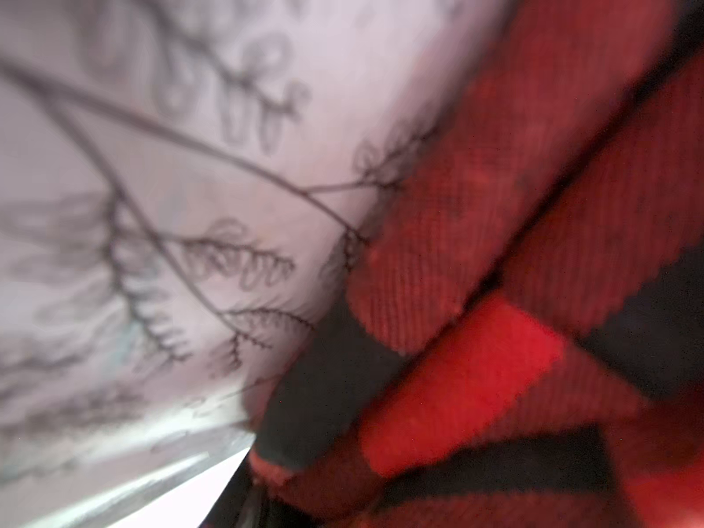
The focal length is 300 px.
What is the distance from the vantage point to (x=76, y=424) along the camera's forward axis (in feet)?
0.106

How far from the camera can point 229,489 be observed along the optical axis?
0.210 feet

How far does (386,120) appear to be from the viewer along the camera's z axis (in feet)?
0.125

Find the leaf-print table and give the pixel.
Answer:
[148,183]

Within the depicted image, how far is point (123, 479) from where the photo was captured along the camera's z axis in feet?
0.162

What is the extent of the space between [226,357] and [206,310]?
13mm

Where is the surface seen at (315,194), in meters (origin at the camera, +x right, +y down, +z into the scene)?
(-0.005, -0.008, 0.038)

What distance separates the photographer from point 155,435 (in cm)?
4.6

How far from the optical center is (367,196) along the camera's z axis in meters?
0.041

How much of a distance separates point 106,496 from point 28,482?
0.021m

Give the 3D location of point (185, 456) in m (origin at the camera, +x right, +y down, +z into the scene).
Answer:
(-0.037, 0.039, 0.061)

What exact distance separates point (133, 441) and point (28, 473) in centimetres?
1.2

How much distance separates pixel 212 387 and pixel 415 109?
0.050 m

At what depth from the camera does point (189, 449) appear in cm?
5.9

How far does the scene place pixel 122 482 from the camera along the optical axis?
0.163 ft
